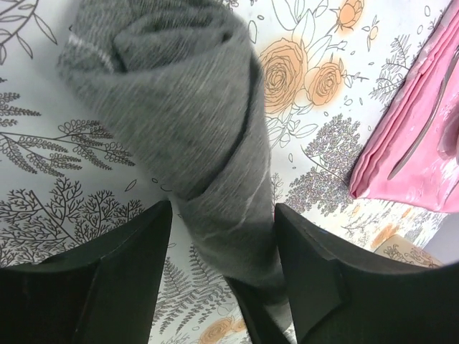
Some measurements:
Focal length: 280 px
Considering the thin metal fork at (x=413, y=147) and the gathered napkin at (x=426, y=180), the one nearest the gripper tips turns out to be the thin metal fork.
